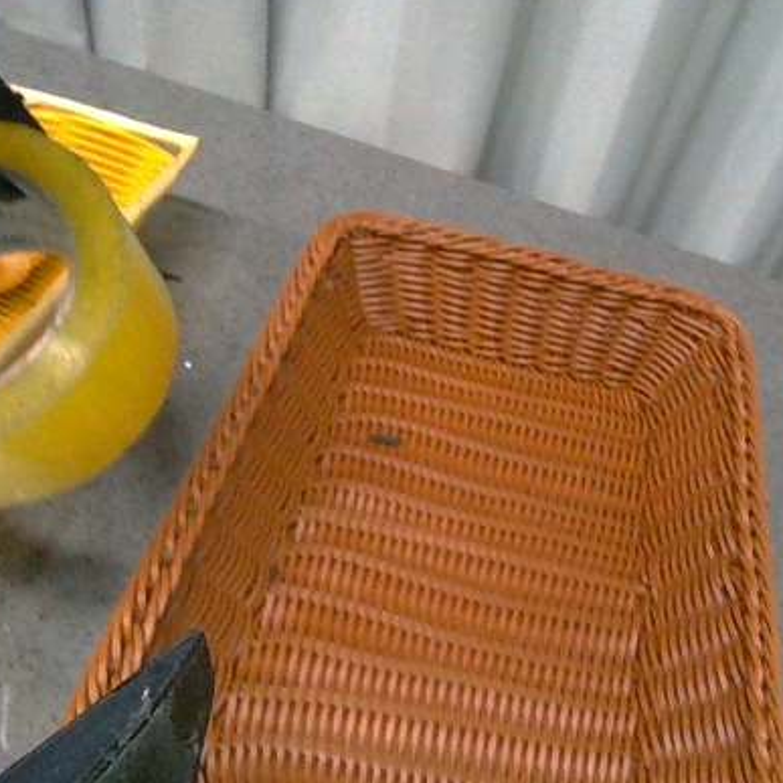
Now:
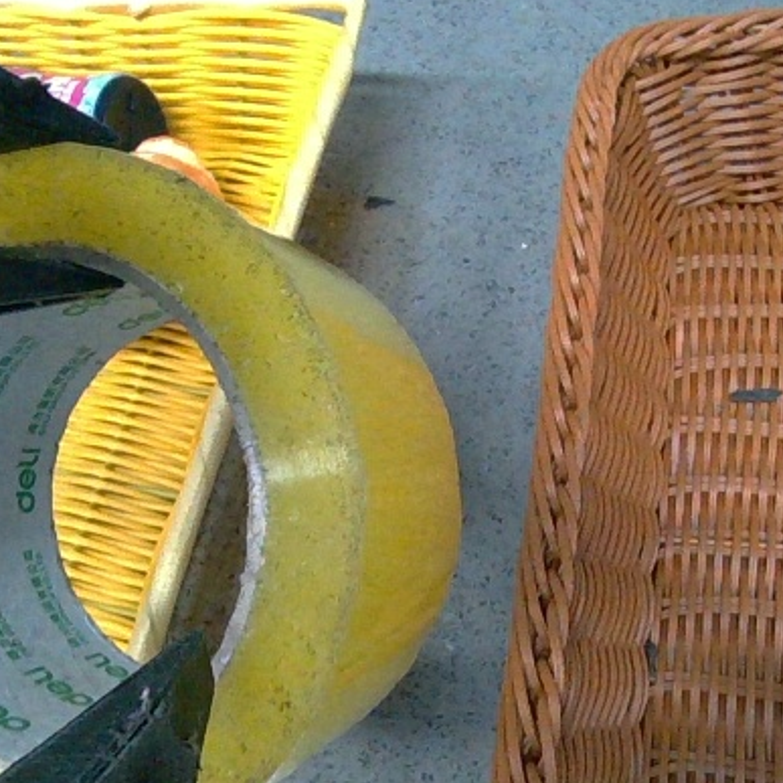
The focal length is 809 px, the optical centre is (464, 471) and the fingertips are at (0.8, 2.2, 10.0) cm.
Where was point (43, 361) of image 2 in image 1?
out of view
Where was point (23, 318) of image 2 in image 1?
out of view
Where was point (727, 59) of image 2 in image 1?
[409, 244]
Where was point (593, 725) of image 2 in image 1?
[217, 582]
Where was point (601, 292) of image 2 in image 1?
[294, 339]
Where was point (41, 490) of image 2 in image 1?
out of view
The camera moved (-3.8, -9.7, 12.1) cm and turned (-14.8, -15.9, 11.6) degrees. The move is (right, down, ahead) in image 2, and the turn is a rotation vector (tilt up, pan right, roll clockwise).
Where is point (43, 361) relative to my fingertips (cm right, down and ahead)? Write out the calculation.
Match in image 1: out of view, so can't triangulate
Depth ~ 15.8 cm
Right of the camera = (x - centre x) * depth / focal length = (43 - 464) * 15.8 / 809 = -8.2 cm
Down from the camera = (y - centre y) * depth / focal length = (361 - 471) * 15.8 / 809 = -2.1 cm
Offset = (right, down, depth) - fingertips = (-8.2, -2.1, 15.8) - (0.8, 2.2, 10.0) = (-9.0, -4.3, 5.8) cm
Would closing now pinch that exact spot? no
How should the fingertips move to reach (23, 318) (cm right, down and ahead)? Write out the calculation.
Match in image 1: out of view, so can't triangulate
Depth ~ 14.6 cm
Right of the camera = (x - centre x) * depth / focal length = (23 - 464) * 14.6 / 809 = -8.0 cm
Down from the camera = (y - centre y) * depth / focal length = (318 - 471) * 14.6 / 809 = -2.8 cm
Offset = (right, down, depth) - fingertips = (-8.0, -2.8, 14.6) - (0.8, 2.2, 10.0) = (-8.8, -5.0, 4.6) cm
Would closing now pinch that exact spot? no
